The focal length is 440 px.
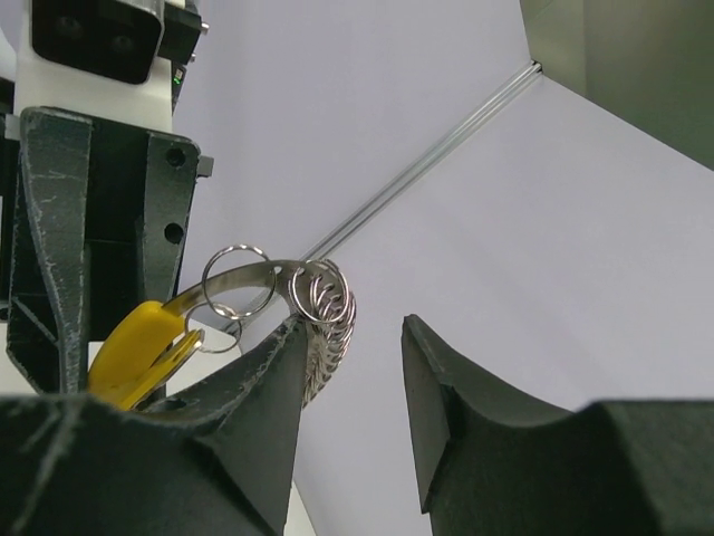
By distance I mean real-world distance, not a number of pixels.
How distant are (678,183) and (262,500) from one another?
0.897m

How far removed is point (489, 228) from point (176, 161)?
771 mm

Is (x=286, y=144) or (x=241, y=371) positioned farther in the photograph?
(x=286, y=144)

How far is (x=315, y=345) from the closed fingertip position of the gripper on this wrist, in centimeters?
1.8

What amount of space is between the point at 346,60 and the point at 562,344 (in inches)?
24.12

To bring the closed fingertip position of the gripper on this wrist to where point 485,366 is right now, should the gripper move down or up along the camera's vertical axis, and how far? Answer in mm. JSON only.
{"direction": "down", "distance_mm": 151}

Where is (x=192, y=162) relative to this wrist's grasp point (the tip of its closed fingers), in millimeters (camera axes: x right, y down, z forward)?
(-71, -65, 39)

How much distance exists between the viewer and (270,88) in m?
0.728

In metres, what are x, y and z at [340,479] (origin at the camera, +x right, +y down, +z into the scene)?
(-0.033, 0.387, 0.803)

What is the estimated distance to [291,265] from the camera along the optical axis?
136mm

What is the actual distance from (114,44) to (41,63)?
2.8 centimetres

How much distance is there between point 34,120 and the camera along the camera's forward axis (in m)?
0.156

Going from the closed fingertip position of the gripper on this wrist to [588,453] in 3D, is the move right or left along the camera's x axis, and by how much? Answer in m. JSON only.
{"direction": "right", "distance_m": 0.021}

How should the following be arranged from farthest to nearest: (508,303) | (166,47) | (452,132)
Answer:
(452,132), (508,303), (166,47)

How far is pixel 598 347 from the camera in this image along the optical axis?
69.7cm

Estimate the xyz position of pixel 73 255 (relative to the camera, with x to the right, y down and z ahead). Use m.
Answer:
(-0.103, -0.006, 0.155)

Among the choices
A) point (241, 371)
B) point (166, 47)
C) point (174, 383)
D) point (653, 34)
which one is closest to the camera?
point (241, 371)

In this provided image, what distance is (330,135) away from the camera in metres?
0.849

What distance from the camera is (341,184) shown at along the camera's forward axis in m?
0.946

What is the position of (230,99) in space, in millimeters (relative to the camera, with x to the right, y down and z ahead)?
(-211, -281, 710)

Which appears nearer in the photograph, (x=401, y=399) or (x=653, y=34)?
(x=401, y=399)

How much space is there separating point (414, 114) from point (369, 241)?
29.1cm

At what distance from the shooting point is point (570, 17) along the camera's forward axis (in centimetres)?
155.1

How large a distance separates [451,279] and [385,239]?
191mm

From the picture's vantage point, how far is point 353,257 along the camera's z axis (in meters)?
1.002

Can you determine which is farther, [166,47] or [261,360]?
[166,47]

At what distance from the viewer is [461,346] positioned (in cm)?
80.1
